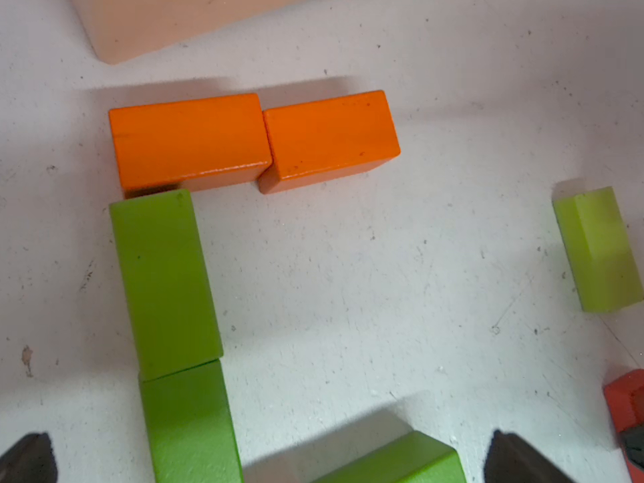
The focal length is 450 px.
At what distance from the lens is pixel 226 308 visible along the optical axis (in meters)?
0.189

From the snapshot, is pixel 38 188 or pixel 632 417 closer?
pixel 38 188

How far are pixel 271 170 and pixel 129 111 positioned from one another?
5.8 cm

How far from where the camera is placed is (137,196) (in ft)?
0.531

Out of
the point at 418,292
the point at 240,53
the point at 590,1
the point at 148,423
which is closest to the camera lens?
the point at 148,423

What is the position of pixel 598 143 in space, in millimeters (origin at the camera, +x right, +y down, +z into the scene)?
(160, -56, 286)

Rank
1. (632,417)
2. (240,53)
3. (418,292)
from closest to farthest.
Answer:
(240,53) < (418,292) < (632,417)

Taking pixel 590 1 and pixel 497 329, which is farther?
pixel 590 1

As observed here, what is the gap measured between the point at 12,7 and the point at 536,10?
0.283 meters

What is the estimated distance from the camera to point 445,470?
0.626 feet

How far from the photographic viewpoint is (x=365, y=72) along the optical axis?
228 mm

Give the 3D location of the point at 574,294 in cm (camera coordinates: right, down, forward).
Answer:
(13.3, 2.6, 26.4)

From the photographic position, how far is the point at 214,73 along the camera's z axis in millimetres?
196

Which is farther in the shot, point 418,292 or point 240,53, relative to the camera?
point 418,292

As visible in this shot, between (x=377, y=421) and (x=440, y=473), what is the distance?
3.2 cm

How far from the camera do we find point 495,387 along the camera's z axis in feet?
0.780

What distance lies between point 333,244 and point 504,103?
0.130m

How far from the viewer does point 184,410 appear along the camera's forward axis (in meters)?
0.153

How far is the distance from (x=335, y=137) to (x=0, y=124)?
135 mm

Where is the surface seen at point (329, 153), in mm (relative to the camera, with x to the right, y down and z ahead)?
(2, -34, 183)

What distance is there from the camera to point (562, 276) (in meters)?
0.263

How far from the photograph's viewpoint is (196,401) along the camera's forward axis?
0.155 meters

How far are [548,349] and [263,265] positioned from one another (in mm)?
157
